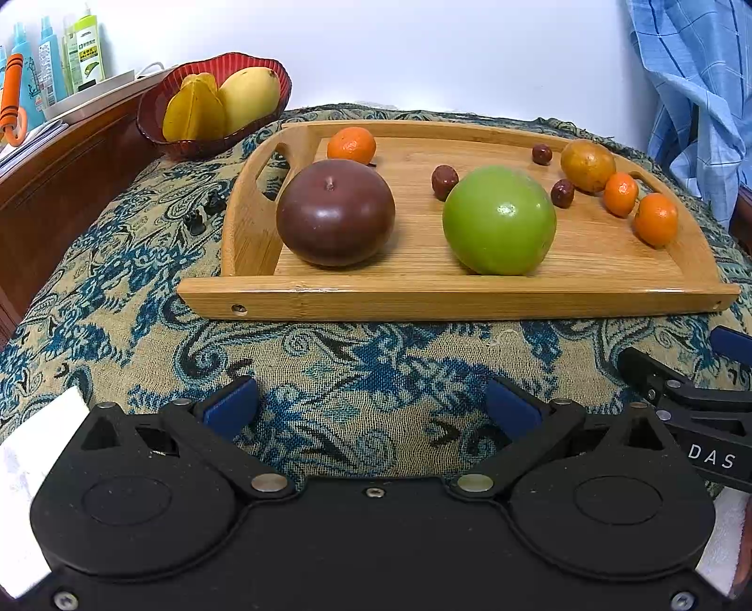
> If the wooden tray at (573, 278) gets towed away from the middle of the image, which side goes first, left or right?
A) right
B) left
A)
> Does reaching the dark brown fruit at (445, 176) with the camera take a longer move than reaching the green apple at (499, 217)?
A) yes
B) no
A)
